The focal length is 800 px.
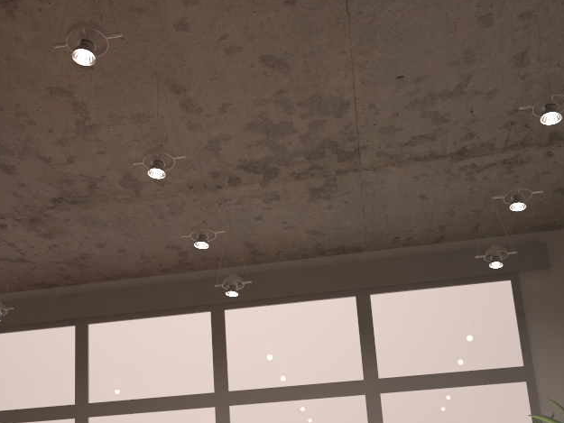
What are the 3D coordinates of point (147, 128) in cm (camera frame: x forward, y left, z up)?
(389, 65, 40)

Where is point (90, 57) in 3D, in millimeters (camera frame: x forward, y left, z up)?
(2551, 599, 479)

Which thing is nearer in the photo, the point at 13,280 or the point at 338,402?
the point at 338,402

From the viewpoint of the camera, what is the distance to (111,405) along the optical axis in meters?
5.41

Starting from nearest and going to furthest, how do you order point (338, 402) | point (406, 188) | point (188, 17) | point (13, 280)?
point (188, 17) → point (406, 188) → point (338, 402) → point (13, 280)

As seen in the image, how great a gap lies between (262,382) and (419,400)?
41.2 inches

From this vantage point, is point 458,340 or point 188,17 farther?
point 458,340

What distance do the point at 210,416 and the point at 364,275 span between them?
4.69ft

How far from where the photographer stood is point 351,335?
17.7 feet

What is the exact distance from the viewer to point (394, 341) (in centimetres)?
535

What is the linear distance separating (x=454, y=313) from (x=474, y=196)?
0.89m

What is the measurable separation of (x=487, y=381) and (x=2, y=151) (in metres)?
3.29

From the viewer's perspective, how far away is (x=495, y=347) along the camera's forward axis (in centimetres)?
525

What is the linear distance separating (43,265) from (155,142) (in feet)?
6.15

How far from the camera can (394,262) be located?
18.1 feet

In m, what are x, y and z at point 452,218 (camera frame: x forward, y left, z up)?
(5.21, -1.08, -0.06)

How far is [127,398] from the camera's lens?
17.8ft

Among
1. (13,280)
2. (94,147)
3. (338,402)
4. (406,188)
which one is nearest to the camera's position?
(94,147)

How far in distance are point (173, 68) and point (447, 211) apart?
7.48ft

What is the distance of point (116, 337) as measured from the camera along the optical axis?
5.61 metres

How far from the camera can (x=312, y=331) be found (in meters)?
5.45

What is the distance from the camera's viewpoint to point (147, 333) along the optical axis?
220 inches

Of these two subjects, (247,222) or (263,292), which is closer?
(247,222)
